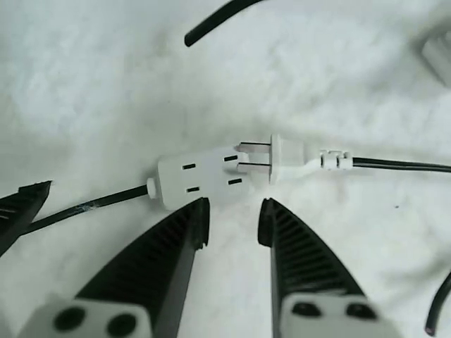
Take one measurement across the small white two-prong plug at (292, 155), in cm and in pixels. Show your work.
True size ≈ 2.1 cm
Endpoints: (290, 140), (297, 178)
Size in pixels = √((297 − 290)² + (178 − 140)²) = 39 px
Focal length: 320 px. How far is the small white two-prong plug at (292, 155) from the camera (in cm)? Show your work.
Depth = focal length × true size / size in pixels = 320 × 2.1 / 39 = 17.2 cm
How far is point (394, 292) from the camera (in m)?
0.159
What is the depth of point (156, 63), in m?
0.193
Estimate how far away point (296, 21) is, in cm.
18.2
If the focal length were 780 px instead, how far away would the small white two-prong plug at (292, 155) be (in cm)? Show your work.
Depth = focal length × true size / size in pixels = 780 × 2.1 / 39 = 42.0 cm
